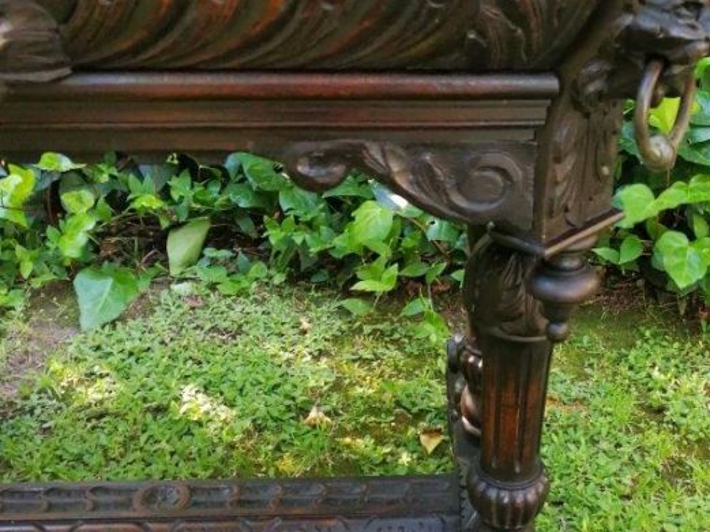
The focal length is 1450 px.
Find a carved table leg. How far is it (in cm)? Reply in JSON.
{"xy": [507, 519], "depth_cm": 113.5}
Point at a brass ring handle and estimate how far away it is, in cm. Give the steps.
Pixel: (660, 141)
Edge pixels: (657, 57), (658, 171)
Size in pixels = √((658 - 657)² + (171 - 57)²) = 114 px
Actual size ≈ 7.1 cm
Depth = focal length × actual size / size in pixels = 1450 × 7.1 / 114 = 90.3 cm
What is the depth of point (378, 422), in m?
1.502
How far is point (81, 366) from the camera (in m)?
1.570
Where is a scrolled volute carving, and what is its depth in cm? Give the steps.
Pixel: (428, 175)
Edge pixels: (284, 156), (532, 188)
Size in pixels = √((532 - 284)² + (188 - 156)²) = 250 px
Actual size ≈ 15.9 cm
Depth = focal length × actual size / size in pixels = 1450 × 15.9 / 250 = 92.2 cm
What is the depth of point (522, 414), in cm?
109.4
